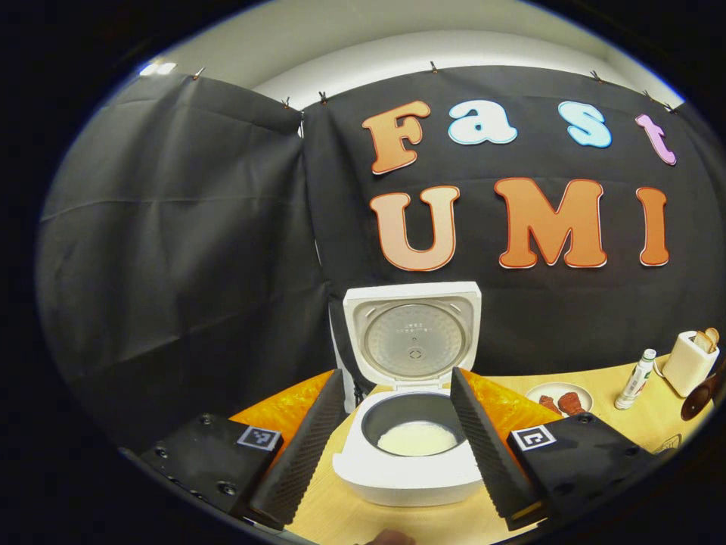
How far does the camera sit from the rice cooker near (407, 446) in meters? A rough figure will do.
0.37 m
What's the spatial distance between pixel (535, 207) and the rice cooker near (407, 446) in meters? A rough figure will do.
0.76 m
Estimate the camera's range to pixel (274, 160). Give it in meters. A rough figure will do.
0.85 m
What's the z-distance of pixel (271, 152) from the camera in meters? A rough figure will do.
0.83 m
